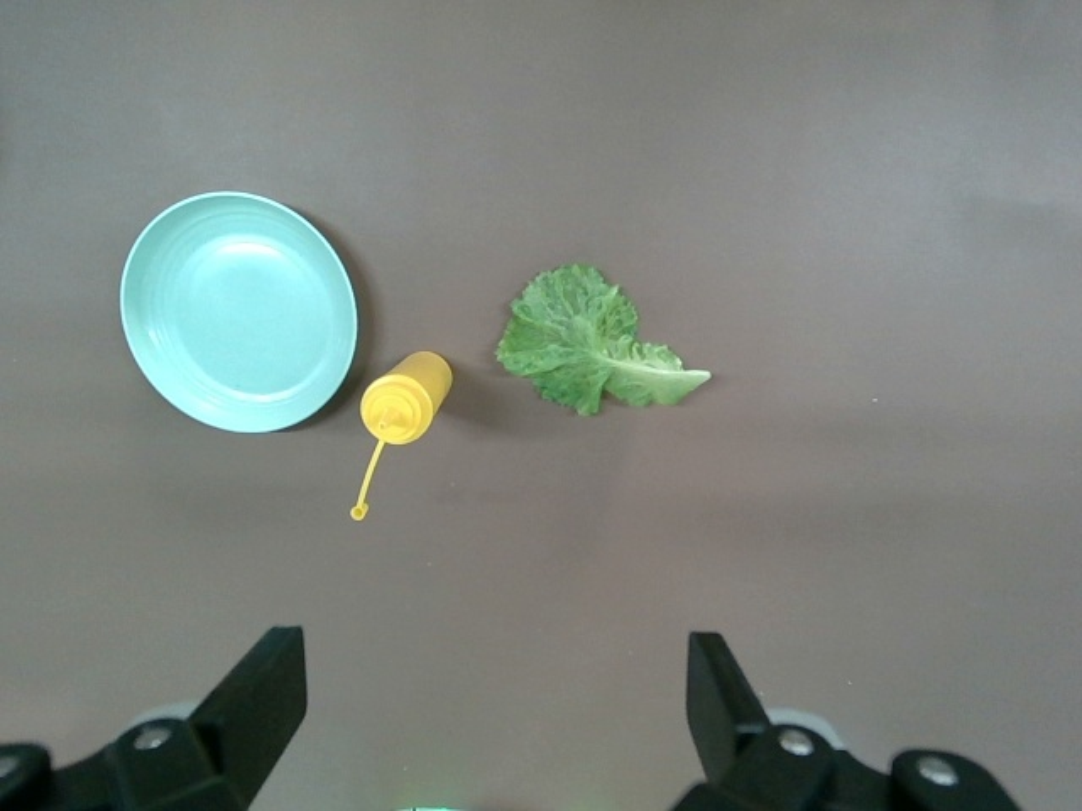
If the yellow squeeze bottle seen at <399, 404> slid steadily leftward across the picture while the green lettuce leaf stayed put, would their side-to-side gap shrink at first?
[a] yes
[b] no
b
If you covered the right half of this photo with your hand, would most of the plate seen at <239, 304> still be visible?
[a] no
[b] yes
b
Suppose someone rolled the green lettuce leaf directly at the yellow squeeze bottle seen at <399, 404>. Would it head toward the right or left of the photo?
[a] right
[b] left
b
